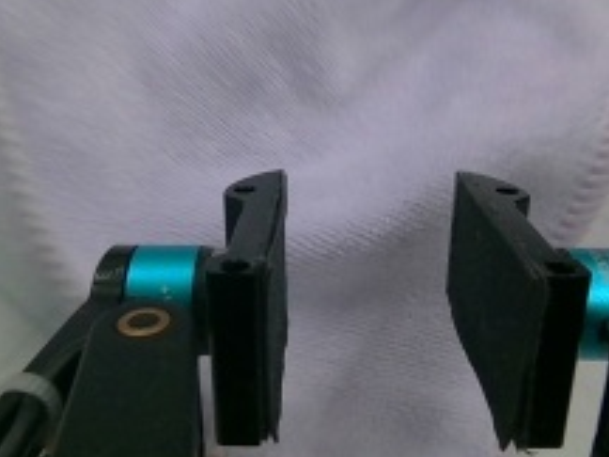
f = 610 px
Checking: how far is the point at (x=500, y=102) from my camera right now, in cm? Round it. 15
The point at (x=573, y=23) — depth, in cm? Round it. 16
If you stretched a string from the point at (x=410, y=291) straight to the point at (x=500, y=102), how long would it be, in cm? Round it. 6
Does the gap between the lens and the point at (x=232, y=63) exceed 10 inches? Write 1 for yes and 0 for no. 0
